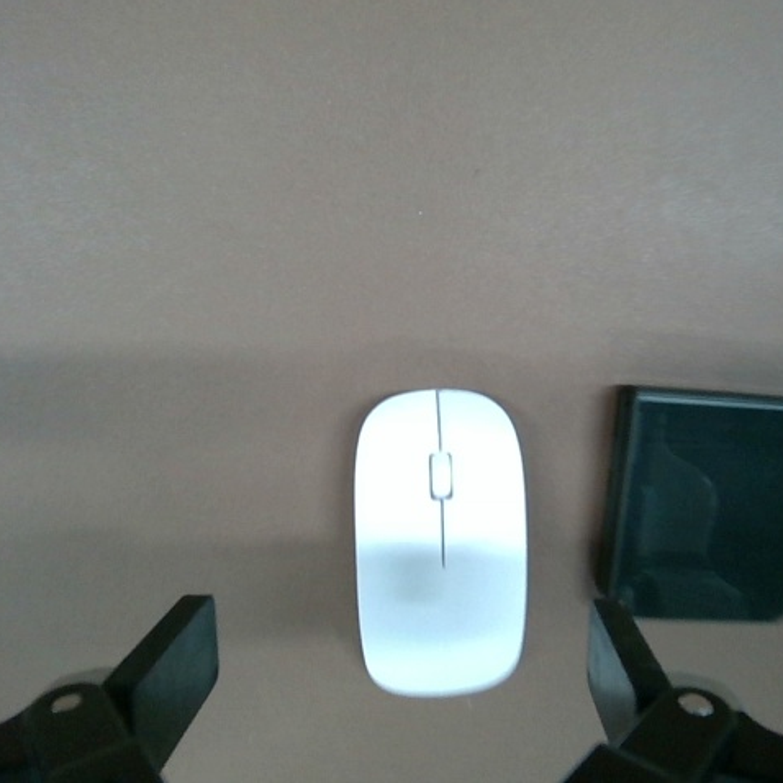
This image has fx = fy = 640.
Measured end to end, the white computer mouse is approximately 4.0 inches.
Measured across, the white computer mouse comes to 2.1 inches.
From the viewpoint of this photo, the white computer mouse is 8.0 inches away.
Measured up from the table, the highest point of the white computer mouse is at 1.0 inches.
